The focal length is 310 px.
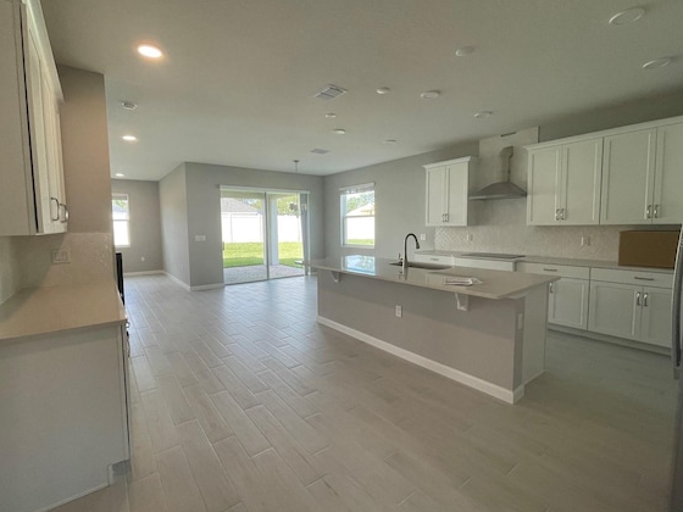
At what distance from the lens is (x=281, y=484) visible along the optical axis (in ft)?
5.63

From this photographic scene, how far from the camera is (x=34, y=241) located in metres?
2.48

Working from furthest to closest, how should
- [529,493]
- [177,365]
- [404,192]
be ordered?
[404,192] → [177,365] → [529,493]

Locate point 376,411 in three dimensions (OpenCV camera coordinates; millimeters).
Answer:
(253, 1134, 2347)

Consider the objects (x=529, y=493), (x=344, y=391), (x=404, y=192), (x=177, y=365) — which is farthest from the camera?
(x=404, y=192)

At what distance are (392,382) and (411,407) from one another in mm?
386

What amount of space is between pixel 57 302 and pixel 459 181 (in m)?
4.99

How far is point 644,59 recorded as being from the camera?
2.48 metres

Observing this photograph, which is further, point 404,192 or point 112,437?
point 404,192

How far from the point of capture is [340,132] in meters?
4.40

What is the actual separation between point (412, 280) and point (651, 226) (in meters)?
3.11

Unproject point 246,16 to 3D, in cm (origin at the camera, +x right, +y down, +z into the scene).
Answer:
(-59, -149, 185)

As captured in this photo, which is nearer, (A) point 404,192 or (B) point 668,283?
(B) point 668,283

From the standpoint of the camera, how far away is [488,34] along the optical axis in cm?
210

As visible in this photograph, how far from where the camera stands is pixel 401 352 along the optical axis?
3.26 meters

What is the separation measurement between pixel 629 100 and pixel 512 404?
350 cm

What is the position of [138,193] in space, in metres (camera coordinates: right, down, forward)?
(-5.55, -1.74, 8.33)

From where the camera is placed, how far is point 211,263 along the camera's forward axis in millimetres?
6766

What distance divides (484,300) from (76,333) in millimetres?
2680

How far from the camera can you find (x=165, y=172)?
24.2ft

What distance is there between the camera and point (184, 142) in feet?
15.6

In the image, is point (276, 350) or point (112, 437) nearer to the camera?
point (112, 437)

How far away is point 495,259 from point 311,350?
278 cm
